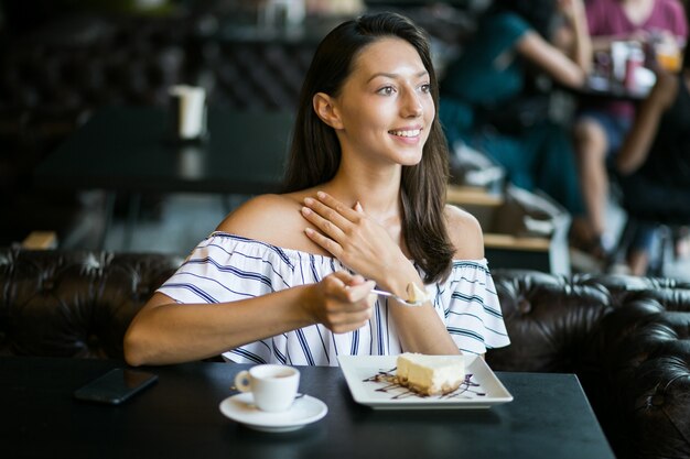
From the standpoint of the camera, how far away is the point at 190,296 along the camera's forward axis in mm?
1958

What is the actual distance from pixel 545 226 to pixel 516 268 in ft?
0.52

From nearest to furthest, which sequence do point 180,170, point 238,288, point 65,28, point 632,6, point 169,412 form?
1. point 169,412
2. point 238,288
3. point 180,170
4. point 632,6
5. point 65,28

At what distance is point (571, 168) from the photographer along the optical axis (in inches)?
210

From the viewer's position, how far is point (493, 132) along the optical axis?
5.37 metres

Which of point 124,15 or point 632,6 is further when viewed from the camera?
point 124,15

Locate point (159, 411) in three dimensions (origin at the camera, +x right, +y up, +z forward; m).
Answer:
(-0.28, -0.27, 1.66)

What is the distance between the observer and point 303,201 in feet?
7.06

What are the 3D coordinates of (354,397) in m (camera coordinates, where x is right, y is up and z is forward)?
(0.01, -0.25, 1.67)

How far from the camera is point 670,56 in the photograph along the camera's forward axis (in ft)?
18.0

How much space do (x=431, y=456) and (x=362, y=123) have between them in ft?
2.54

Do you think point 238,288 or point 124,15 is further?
point 124,15

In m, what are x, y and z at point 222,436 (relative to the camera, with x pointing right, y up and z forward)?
(-0.17, -0.29, 1.56)

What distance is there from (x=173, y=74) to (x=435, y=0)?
5.39 meters

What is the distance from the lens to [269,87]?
6949 millimetres

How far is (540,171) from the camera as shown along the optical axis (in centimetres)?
536

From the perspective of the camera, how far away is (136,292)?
2578 millimetres

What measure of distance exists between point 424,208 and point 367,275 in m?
0.25

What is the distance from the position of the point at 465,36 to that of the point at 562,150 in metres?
2.57

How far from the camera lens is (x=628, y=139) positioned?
459 centimetres

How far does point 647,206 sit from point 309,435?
336 centimetres

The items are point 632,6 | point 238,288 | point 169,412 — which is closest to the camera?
point 169,412

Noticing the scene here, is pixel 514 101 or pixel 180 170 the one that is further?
pixel 514 101
